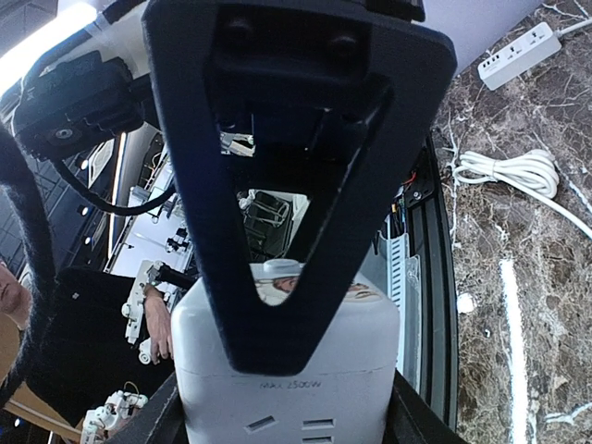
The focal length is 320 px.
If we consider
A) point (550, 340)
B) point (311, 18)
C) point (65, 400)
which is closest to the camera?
point (311, 18)

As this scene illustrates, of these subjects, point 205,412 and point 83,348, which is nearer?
point 205,412

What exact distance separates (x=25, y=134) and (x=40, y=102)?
0.014 meters

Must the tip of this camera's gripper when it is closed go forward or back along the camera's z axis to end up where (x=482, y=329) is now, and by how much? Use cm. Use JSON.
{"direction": "forward", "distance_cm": 22.0}

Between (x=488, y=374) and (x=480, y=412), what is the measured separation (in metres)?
0.044

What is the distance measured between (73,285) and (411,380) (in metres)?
0.838

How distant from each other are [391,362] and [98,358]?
2.684ft

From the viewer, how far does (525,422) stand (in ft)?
0.687

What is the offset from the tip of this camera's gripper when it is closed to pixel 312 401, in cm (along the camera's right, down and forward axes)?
(0.6, -0.9, -2.6)

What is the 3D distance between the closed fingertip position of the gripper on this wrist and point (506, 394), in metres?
0.306

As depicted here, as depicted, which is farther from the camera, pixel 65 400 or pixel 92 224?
pixel 92 224

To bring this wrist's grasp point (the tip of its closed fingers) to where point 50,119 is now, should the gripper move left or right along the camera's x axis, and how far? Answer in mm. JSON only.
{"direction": "left", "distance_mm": 86}

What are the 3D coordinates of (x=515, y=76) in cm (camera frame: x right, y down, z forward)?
(38.1, -24.4, 39.4)

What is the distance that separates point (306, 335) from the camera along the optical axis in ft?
0.203

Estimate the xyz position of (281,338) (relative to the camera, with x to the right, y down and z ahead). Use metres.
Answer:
(-0.001, 0.023, 0.062)

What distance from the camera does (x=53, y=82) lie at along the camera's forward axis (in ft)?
0.282

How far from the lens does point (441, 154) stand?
1.684ft

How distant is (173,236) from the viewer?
341.9 centimetres

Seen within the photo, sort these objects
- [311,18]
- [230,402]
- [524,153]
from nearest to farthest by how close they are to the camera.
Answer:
[311,18], [230,402], [524,153]

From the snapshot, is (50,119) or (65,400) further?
(65,400)

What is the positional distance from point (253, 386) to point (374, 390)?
0.096 ft

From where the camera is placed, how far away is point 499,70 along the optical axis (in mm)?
401

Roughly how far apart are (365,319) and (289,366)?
20 mm

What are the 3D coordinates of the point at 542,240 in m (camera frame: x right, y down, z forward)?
(0.296, 0.020, 0.285)

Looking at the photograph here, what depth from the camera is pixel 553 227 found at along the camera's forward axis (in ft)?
0.906

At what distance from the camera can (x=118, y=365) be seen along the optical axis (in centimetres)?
66.6

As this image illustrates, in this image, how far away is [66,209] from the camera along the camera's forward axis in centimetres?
366.6
